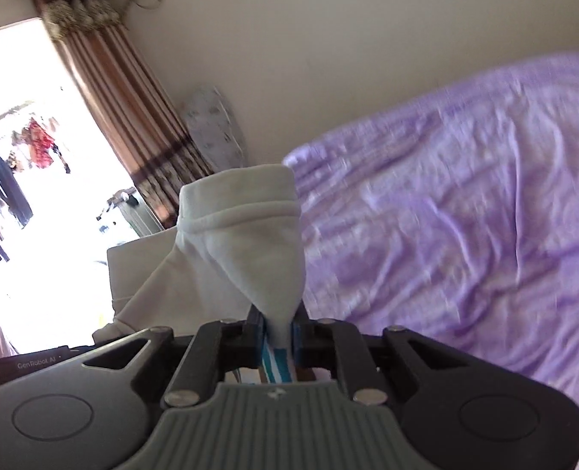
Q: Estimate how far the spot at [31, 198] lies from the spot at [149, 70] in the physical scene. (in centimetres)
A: 143.0 cm
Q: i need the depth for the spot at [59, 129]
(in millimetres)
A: 1920 mm
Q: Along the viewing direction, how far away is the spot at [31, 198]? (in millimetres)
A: 1995 mm
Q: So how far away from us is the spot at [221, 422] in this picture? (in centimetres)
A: 5.0 cm
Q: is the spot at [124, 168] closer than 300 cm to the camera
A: yep
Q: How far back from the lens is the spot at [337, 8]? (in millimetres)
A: 1548 mm
